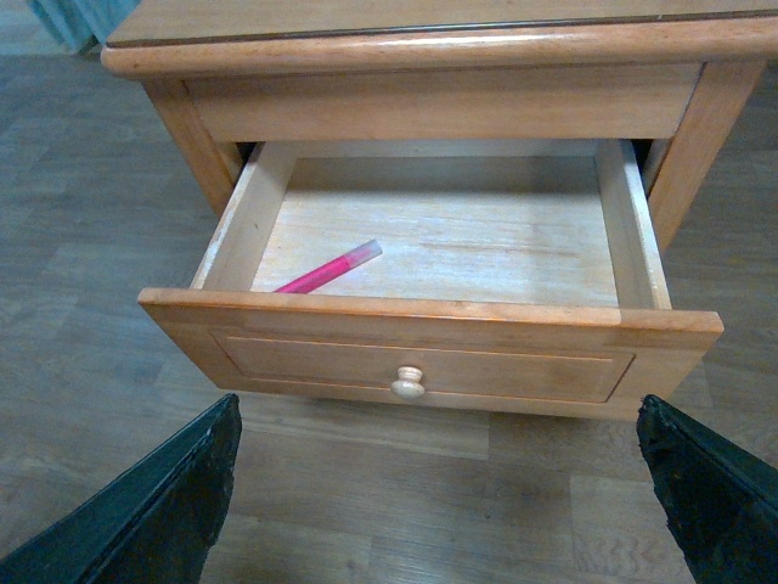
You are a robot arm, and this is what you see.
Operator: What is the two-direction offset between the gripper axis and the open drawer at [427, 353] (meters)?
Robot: The gripper should go 0.017 meters right and 0.128 meters down.
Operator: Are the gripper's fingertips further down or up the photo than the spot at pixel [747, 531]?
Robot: The gripper's fingertips are further up in the photo.
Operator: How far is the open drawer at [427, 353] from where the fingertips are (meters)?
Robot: Around 0.231 meters to the open drawer at [427, 353].
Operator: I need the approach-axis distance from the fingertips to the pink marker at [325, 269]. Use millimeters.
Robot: 324 millimeters ahead.
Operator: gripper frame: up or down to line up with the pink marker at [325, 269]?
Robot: To aim directly at the pink marker at [325, 269], the end effector must shift, in its own frame, down.
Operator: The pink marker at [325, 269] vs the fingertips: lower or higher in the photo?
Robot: The pink marker at [325, 269] is higher in the photo.
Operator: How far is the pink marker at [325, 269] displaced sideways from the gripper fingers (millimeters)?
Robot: I'd say 69 millimeters left.
